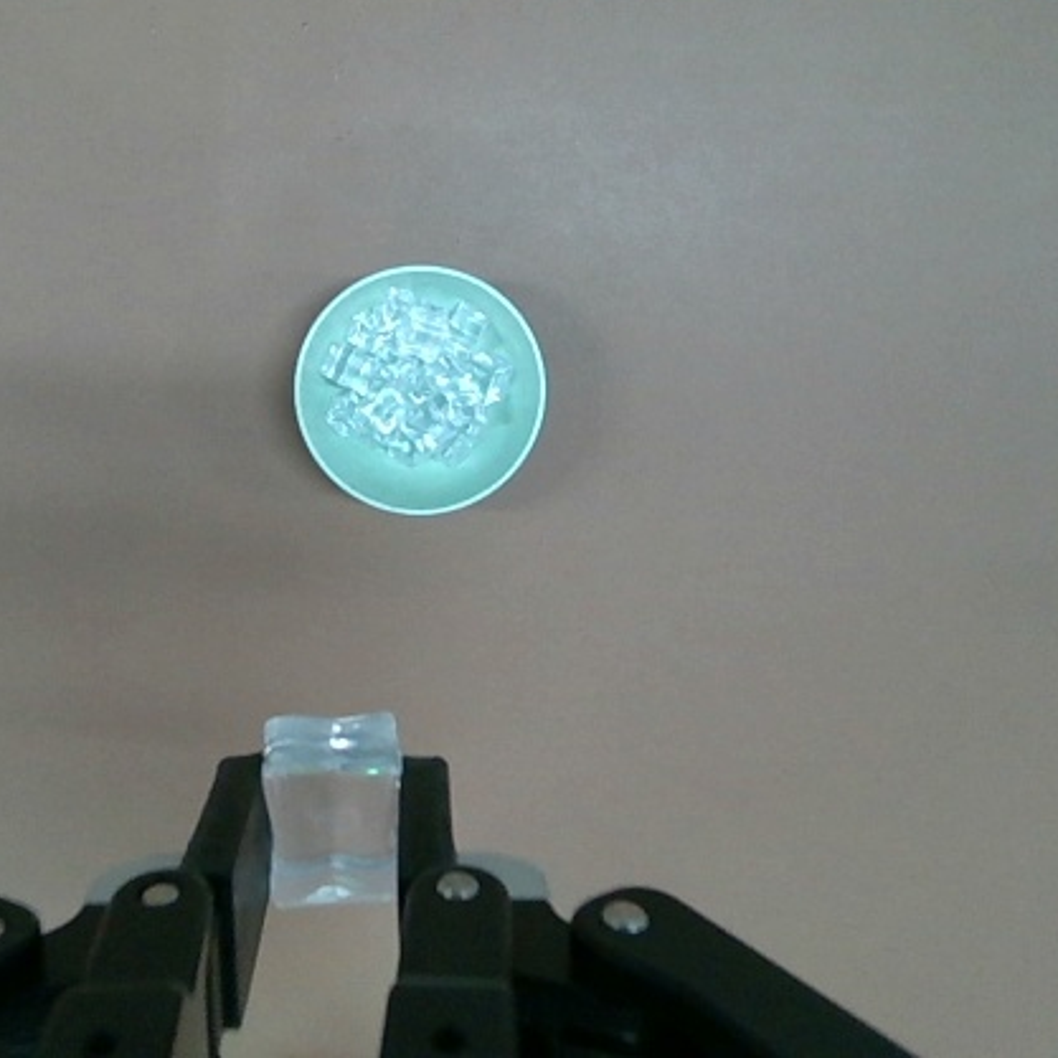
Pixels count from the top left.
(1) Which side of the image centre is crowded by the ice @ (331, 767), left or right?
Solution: Left.
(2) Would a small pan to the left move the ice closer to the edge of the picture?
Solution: No.
